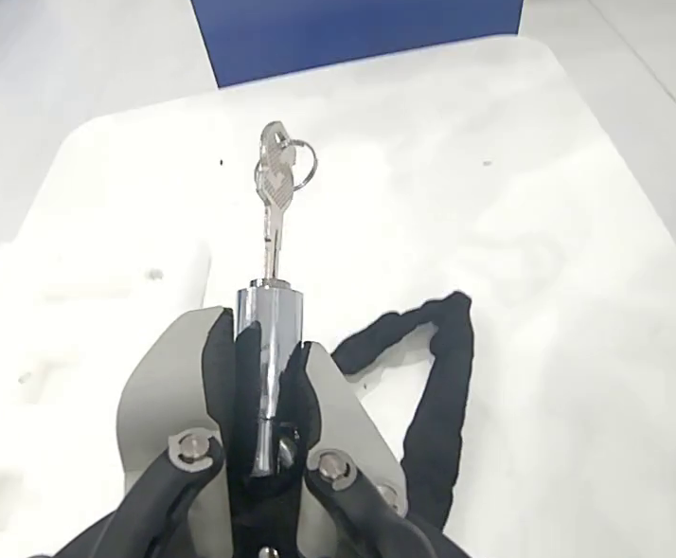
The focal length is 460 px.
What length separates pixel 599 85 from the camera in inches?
62.74

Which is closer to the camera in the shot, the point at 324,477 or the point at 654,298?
the point at 324,477

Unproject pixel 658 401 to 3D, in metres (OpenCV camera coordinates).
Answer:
(0.190, 0.072, 0.284)

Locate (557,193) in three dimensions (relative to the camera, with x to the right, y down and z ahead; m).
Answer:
(0.178, -0.068, 0.412)

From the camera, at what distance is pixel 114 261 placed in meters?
0.38

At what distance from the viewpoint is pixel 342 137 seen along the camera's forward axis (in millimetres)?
502

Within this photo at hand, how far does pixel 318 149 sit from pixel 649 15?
1916mm

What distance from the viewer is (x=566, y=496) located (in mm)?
251

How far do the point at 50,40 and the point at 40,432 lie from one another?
302.9 cm

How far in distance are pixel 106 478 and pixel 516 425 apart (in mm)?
252

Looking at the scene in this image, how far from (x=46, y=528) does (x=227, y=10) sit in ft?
2.04

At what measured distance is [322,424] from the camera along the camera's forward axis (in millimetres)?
95

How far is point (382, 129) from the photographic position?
503mm

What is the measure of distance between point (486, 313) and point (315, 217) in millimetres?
173

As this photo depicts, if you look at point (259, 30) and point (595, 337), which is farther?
point (259, 30)

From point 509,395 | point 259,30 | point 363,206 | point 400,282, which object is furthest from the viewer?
point 259,30

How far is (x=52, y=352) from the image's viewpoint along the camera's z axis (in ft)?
1.05

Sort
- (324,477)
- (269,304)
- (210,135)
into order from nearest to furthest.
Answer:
(324,477) → (269,304) → (210,135)

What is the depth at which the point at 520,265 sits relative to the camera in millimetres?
365

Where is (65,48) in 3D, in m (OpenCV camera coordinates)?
(-1.448, -1.248, 2.386)

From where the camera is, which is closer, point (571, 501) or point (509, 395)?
point (571, 501)

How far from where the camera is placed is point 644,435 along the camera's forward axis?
27.1cm

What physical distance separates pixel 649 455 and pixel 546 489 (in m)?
0.06
